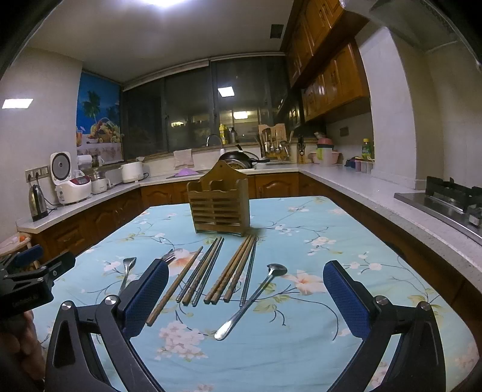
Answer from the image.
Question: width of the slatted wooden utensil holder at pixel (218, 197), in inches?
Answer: about 6.2 in

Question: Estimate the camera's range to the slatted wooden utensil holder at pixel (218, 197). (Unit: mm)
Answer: about 445 mm

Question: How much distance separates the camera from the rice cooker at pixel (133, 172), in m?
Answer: about 1.689 m

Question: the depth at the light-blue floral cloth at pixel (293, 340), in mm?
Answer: about 166 mm

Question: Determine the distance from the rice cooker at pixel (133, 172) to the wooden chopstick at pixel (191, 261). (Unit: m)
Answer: about 1.785 m

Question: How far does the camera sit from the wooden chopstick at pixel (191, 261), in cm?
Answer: about 34.9 cm

